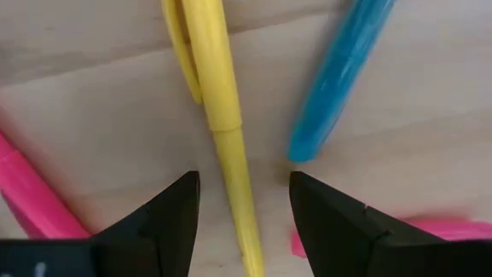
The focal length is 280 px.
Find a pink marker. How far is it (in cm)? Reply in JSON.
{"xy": [7, 170], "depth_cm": 9.9}
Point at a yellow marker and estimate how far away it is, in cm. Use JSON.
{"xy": [222, 144], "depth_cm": 10.0}
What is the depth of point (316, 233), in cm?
8.3
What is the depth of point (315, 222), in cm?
8.4
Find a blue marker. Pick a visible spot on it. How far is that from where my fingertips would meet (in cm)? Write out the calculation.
Where the fingertips would meet: pixel (247, 186), depth ≈ 11.0 cm
Blue marker: pixel (344, 67), depth ≈ 8.9 cm
Forward = object depth - fingertip depth = 8.9 - 11.0 = -2.1 cm
Right of the fingertips ≈ 3.0 cm
Down from the fingertips ≈ -4.2 cm
Total distance = √(forward² + right² + down²) = √((-2.1)² + 3.0² + (-4.2)²) = 5.6 cm
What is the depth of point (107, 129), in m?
0.104
